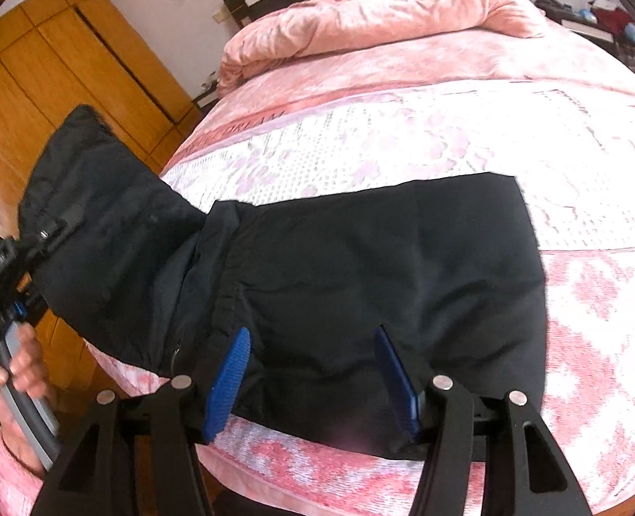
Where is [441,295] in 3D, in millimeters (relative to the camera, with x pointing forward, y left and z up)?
(169, -84, -25)

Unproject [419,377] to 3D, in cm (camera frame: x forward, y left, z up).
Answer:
(7.7, -3.3, -3.8)

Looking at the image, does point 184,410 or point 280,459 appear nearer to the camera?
point 184,410

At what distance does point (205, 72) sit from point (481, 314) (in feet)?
7.925

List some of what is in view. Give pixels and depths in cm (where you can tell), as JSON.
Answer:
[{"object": "pink bed", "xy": [443, 120], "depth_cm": 32.4}, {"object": "wooden wardrobe", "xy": [68, 84]}, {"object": "rumpled pink duvet", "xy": [377, 14]}]

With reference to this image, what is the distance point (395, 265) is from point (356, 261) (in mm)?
30

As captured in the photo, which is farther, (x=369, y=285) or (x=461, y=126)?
(x=461, y=126)

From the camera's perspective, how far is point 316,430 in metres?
0.158

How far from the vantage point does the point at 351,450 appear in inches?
5.73

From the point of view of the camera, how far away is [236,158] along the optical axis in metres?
0.524

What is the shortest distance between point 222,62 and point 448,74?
1.032 meters

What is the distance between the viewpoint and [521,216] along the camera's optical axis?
0.549 ft

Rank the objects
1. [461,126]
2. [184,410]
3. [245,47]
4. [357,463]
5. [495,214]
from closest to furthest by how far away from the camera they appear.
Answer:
[184,410] < [357,463] < [495,214] < [461,126] < [245,47]

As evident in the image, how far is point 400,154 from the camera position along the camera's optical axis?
32.1 cm

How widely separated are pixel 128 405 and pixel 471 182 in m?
0.239

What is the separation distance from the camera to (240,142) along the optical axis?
565 mm

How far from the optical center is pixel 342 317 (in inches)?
7.52

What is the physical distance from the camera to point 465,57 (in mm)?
423
